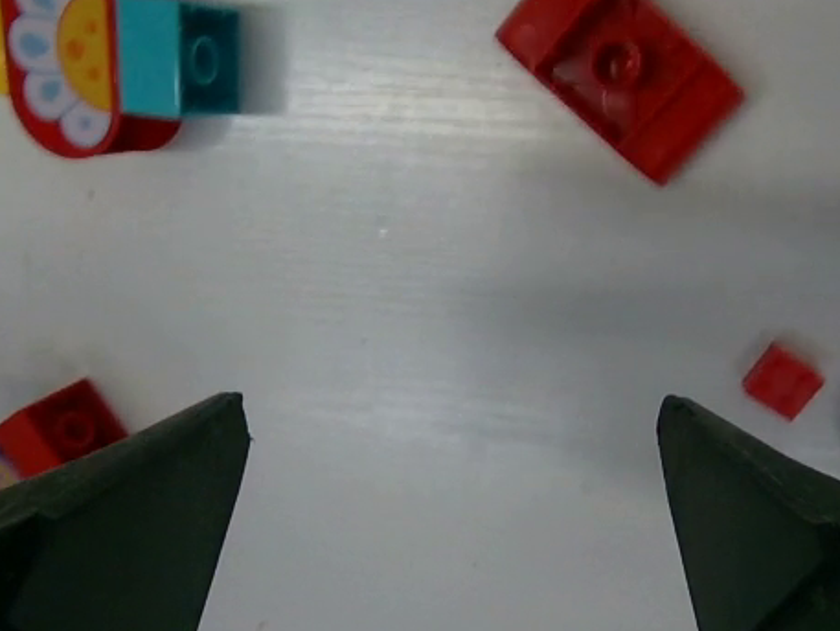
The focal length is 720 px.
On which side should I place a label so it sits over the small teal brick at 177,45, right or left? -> left
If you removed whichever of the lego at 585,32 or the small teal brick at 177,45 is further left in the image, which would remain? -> the lego
